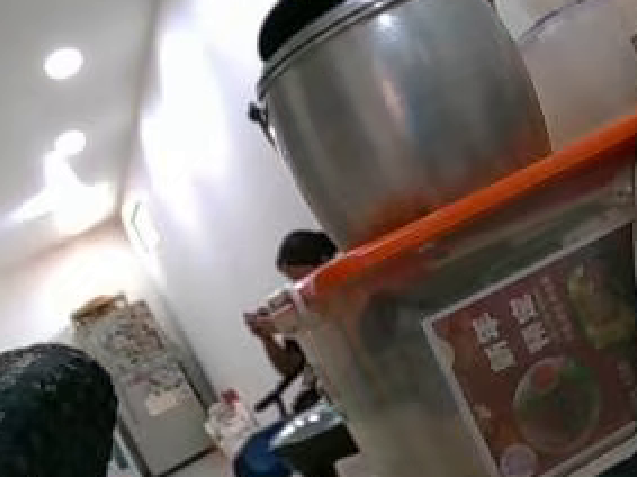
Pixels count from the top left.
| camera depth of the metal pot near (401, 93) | 101.2 cm. |
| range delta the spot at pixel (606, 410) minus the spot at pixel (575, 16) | -21.8 cm. |
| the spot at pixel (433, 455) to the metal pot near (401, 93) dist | 39.5 cm. |
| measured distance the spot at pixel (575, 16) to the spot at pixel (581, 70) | 6.8 cm. |
